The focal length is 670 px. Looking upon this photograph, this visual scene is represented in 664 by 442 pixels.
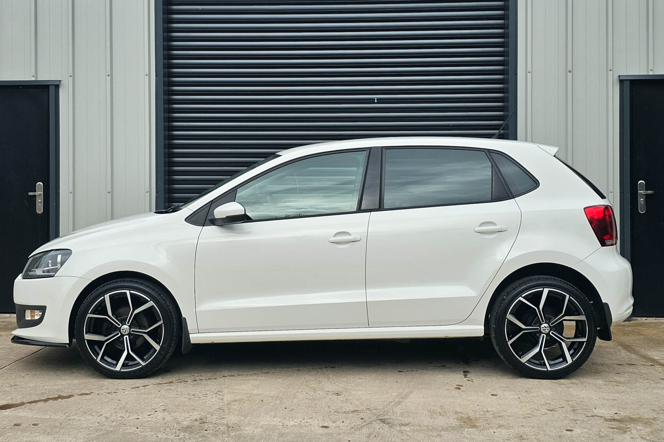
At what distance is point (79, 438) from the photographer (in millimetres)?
3543

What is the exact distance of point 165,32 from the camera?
741cm

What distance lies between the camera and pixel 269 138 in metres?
7.46

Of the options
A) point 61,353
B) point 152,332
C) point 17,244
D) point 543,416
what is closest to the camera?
point 543,416

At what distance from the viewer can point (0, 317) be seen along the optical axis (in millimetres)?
7142

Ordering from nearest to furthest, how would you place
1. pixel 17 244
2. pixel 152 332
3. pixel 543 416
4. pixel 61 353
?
1. pixel 543 416
2. pixel 152 332
3. pixel 61 353
4. pixel 17 244

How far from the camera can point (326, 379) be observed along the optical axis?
475 cm

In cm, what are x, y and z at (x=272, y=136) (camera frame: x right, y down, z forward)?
(-66, -94, 746)

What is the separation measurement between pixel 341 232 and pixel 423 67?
346cm

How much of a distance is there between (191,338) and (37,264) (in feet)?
4.13

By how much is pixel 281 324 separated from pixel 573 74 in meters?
4.54

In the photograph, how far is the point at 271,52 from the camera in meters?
7.47

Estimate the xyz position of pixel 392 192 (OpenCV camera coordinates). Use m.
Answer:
(0.43, -0.20, 4.82)

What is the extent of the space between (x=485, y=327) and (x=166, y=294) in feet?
7.45

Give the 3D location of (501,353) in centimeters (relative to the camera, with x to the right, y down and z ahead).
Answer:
(118, 93, 472)

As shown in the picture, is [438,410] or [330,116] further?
[330,116]

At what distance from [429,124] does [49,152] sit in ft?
13.7

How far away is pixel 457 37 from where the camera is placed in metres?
7.50

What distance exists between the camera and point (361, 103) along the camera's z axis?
293 inches

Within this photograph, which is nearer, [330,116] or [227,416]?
[227,416]

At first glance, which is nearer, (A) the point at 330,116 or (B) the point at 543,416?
(B) the point at 543,416

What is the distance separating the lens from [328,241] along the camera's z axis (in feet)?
15.3

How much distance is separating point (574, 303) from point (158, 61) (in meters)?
5.00
